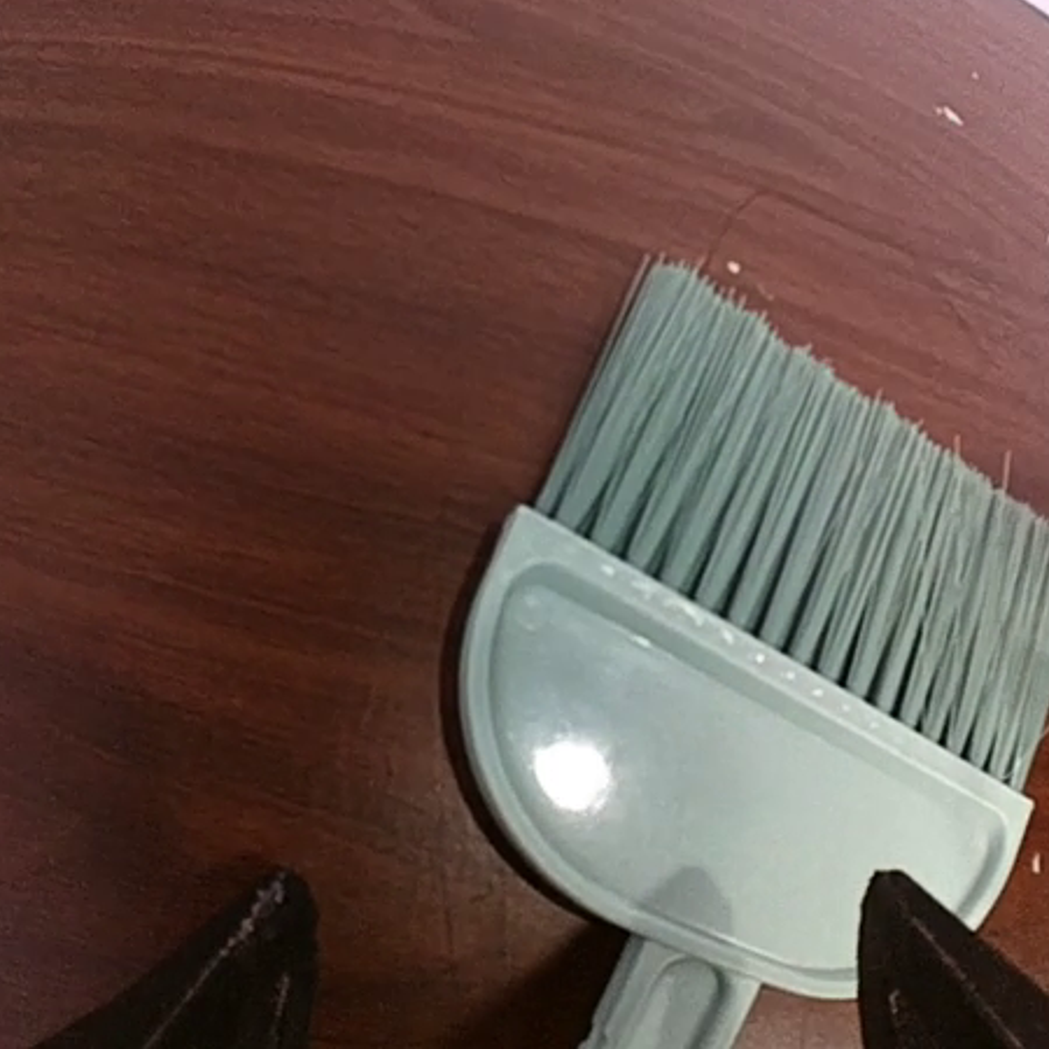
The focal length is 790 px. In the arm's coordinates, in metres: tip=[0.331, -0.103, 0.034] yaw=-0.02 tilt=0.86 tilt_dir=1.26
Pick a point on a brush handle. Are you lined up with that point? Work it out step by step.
Brush handle: pixel (667, 1017)
Spot straight below the gripper: (540, 901)
Error right in the image ≈ 0.019 m
Error up in the image ≈ -0.020 m
Image right, in the arm's axes = (cos(yaw), sin(yaw)) = (cos(-0.02), sin(-0.02)) = (1.000, -0.020)
Image up, in the arm's axes = (-sin(yaw), cos(yaw)) = (0.020, 1.000)
Move = error right × image right + error up × image up = 0.019 × (1.000, -0.020) + (-0.020) × (0.020, 1.000) = (0.019, -0.020) m
Goal = tip + move = (0.331, -0.103) + (0.019, -0.020) = (0.350, -0.123) m
Distance to move = √(0.019² + (-0.020)²) = 0.028 m
Lined up (within 0.02 m)? 0.028 ≥ 0.02, so no
